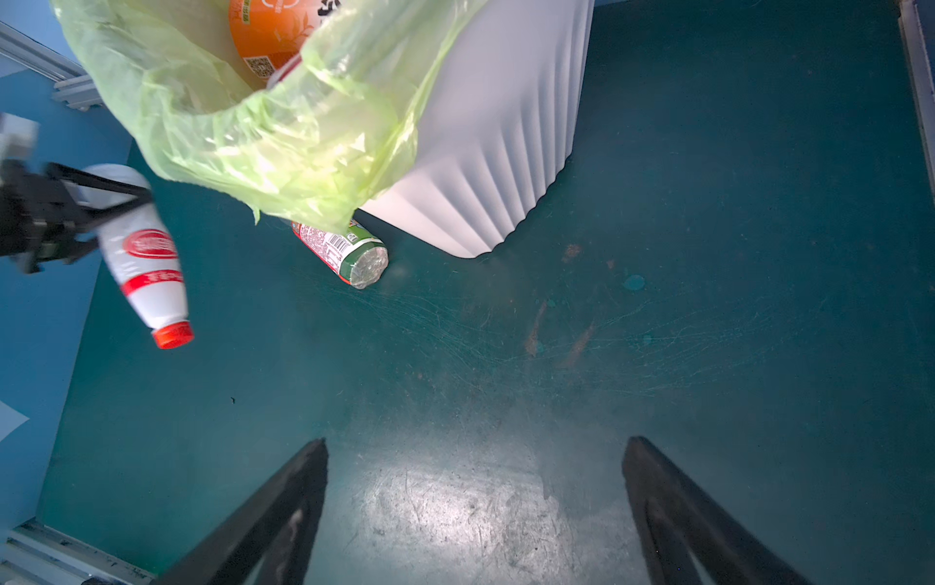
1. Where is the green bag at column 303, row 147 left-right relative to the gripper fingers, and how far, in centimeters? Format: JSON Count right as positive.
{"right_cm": -4.9}
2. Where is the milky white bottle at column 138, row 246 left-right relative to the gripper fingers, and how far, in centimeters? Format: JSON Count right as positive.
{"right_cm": -35.3}
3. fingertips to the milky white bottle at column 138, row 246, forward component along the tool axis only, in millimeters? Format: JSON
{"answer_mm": 265}
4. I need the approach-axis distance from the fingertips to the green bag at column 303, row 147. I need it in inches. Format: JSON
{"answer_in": 1.7}
